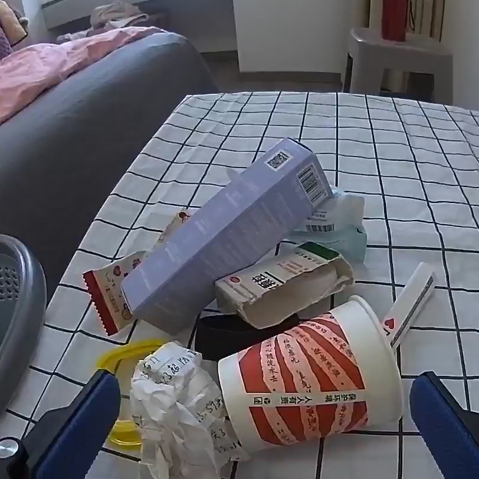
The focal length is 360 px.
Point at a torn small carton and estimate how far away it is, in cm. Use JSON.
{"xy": [284, 285], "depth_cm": 21.9}
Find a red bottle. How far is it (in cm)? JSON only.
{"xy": [394, 10], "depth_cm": 75.7}
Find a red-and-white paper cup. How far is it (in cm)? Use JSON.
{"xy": [313, 379], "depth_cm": 15.7}
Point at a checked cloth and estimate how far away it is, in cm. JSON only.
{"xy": [472, 208], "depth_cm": 32.2}
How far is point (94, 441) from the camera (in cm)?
8.6
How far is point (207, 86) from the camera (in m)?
1.120
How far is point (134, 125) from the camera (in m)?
0.776
